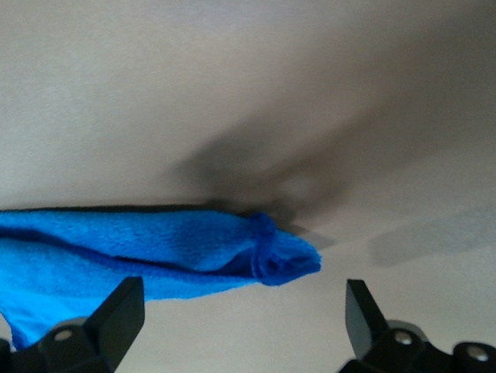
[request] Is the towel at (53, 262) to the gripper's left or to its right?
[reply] From what I can see, left.
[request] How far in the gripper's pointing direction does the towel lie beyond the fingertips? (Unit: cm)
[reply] 2.1 centimetres forward.
